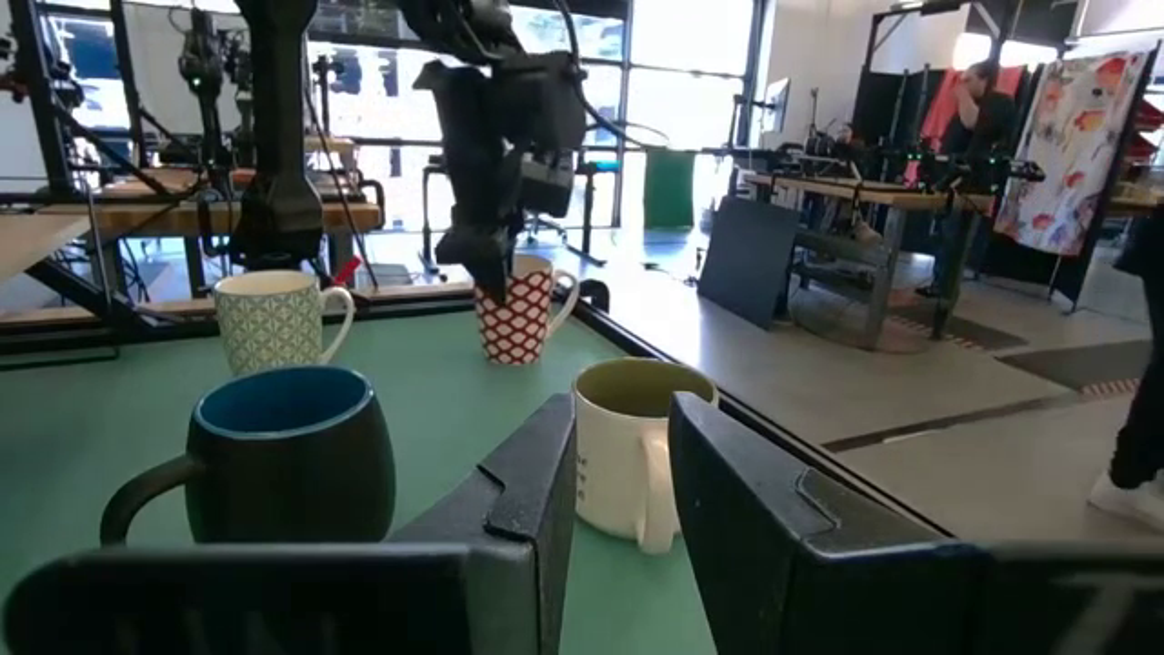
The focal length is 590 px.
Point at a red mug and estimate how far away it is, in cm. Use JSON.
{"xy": [515, 324], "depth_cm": 61.1}
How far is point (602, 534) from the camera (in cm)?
36.6
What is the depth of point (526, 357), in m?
0.626
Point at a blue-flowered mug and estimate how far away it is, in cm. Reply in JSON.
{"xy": [268, 301], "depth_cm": 45.3}
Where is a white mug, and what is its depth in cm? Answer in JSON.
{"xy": [624, 390], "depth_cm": 41.3}
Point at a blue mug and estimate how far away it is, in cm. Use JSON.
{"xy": [284, 470], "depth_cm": 25.3}
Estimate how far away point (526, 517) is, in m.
0.063
